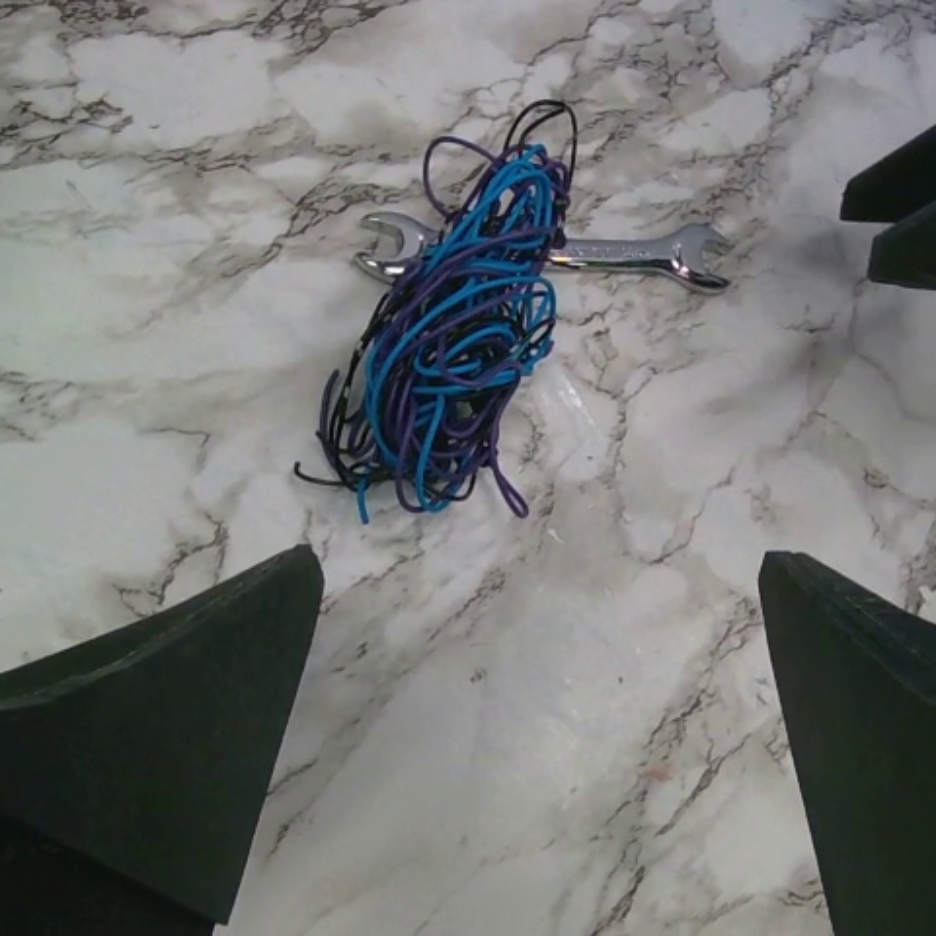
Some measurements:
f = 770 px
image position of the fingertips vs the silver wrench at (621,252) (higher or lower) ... lower
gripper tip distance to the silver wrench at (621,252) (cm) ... 17.8
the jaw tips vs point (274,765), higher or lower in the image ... higher
